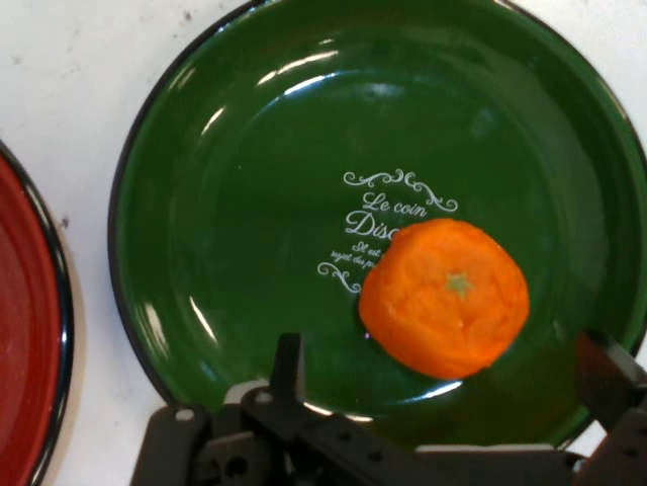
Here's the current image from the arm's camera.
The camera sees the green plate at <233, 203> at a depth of 28.0 centimeters.
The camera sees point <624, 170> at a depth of 26.1 centimeters.
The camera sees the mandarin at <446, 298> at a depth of 22.8 centimeters.
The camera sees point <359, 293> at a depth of 27.4 centimeters.
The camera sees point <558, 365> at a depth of 26.1 centimeters.
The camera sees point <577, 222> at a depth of 27.5 centimeters.
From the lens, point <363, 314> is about 25.8 centimeters away.
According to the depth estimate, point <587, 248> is 27.1 centimeters from the camera.
